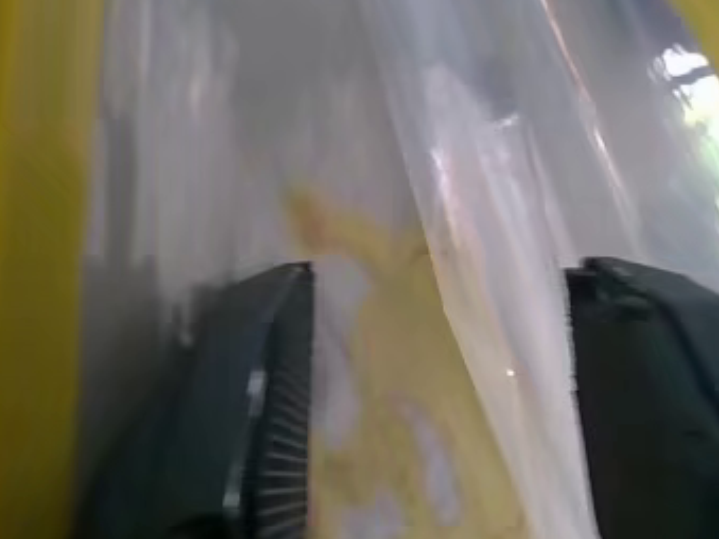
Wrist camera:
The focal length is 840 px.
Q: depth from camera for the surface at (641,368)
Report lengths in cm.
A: 7.6 centimeters.
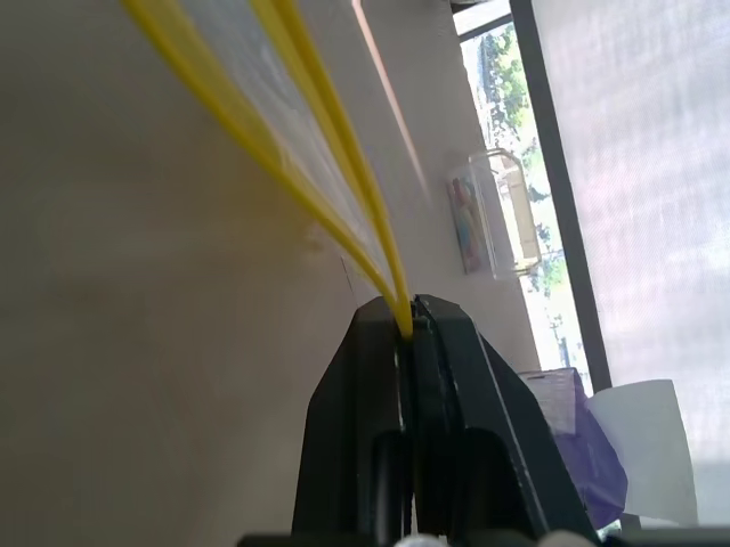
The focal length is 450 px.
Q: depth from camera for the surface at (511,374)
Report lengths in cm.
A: 6.9 centimeters.
